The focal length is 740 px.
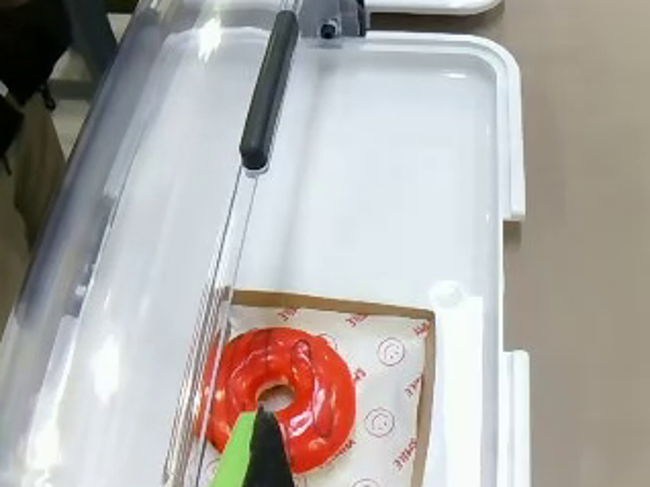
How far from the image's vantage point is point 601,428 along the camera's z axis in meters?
0.42

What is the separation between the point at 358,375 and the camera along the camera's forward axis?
1.487 ft

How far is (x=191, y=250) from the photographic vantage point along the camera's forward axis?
0.32 metres

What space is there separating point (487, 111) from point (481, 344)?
200 mm

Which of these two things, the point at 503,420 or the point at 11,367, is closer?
the point at 11,367

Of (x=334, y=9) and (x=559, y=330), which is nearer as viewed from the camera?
(x=559, y=330)

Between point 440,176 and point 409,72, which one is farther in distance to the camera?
point 409,72

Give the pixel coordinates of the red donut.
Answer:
(283, 397)

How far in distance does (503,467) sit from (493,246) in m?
0.15

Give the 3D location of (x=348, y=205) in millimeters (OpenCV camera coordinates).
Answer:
(17, -27, 529)

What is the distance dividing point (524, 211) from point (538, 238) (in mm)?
31

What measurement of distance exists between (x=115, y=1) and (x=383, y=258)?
65.28 inches

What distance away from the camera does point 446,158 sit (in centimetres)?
54.3

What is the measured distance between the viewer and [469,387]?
0.44m

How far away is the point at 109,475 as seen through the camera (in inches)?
10.81

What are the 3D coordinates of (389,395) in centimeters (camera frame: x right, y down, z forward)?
(3.8, 9.3, 44.5)

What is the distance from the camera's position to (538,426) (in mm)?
432

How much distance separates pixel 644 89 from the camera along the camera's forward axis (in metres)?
0.57
